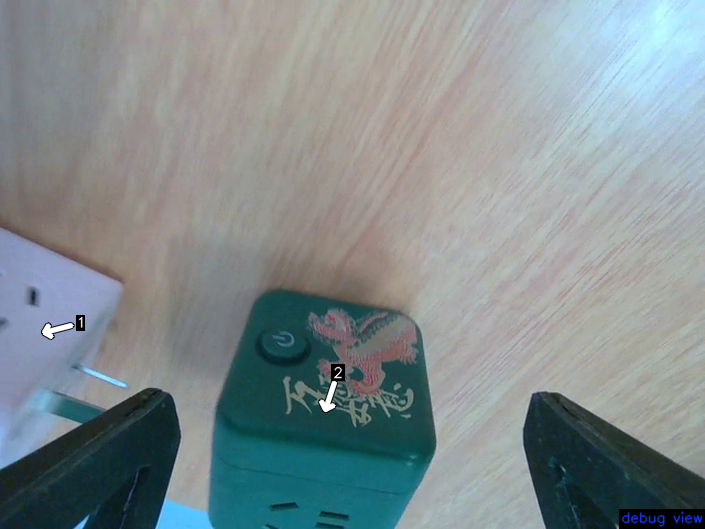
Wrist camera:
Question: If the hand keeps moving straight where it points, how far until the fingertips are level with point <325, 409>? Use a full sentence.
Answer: The remaining forward travel before the fingers are even with point <325, 409> is 0.7 cm.

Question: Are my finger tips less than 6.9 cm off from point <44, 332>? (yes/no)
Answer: No

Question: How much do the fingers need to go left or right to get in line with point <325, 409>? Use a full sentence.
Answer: Laterally, point <325, 409> lies away from the gripper tips by 0.6 cm left.

